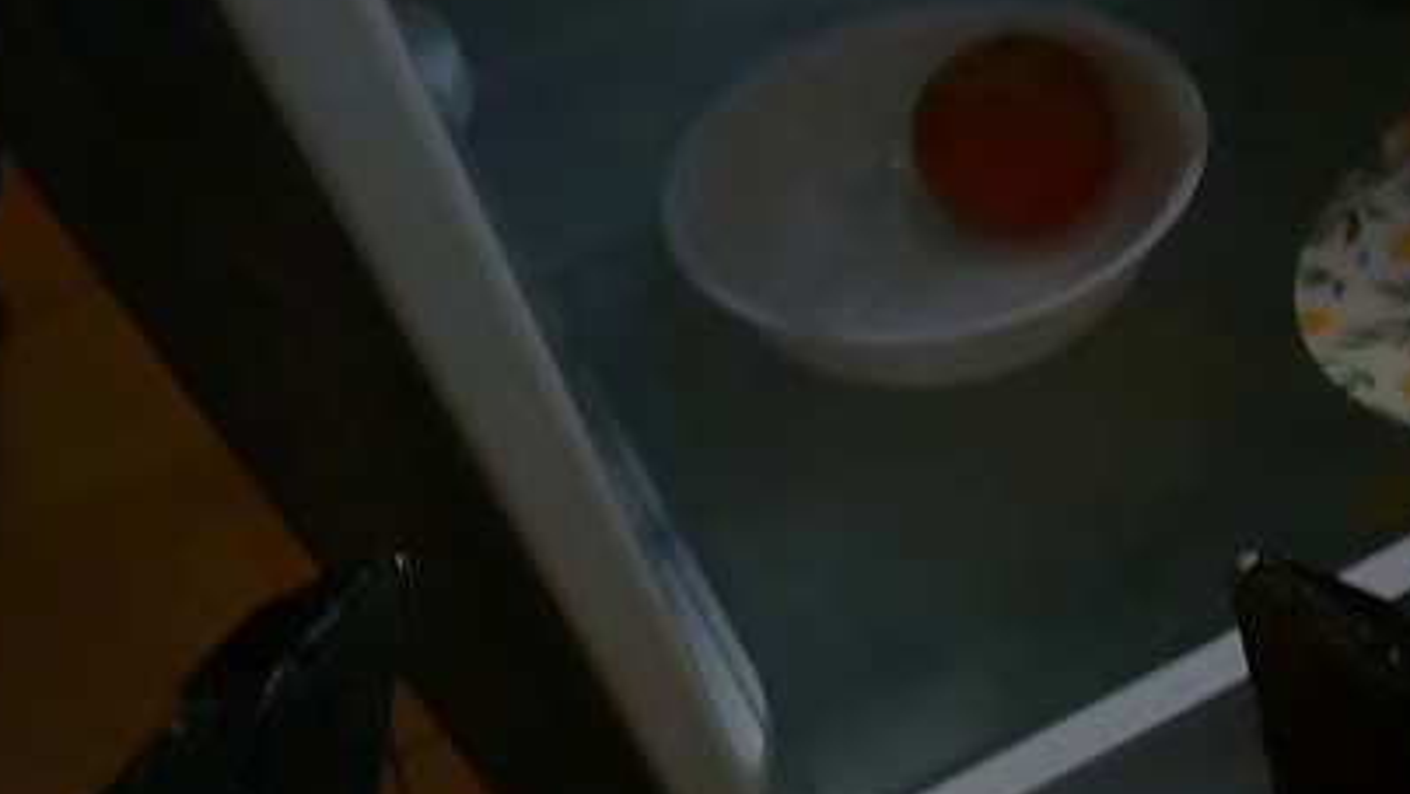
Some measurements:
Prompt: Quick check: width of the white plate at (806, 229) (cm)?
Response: 15.3 cm

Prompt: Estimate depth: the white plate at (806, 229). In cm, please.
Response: 44.9 cm

